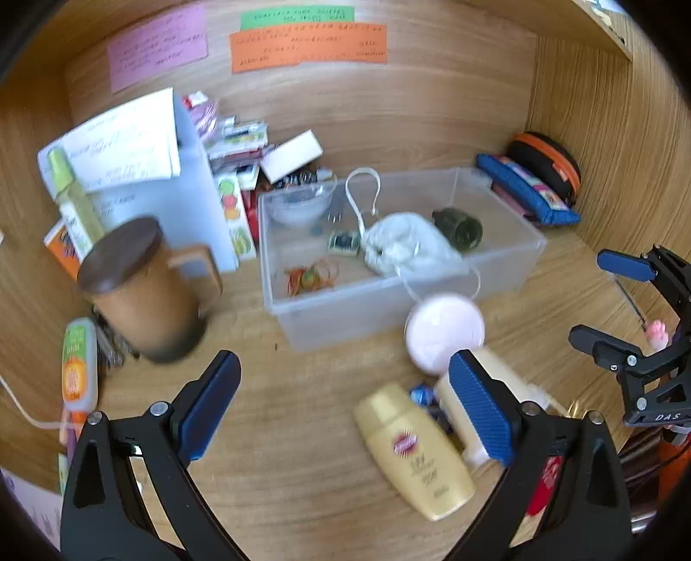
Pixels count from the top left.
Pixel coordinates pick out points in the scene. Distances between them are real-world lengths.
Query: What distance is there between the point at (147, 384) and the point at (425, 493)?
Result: 0.252 m
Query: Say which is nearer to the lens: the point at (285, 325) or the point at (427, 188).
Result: The point at (285, 325)
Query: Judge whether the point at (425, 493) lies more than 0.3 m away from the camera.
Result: No
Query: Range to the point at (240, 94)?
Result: 0.264 m
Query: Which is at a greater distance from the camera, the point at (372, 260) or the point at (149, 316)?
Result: The point at (372, 260)
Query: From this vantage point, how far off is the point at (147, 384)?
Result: 0.188 m
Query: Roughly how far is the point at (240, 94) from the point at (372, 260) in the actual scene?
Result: 0.276 m
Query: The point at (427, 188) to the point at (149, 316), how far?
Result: 0.334 m
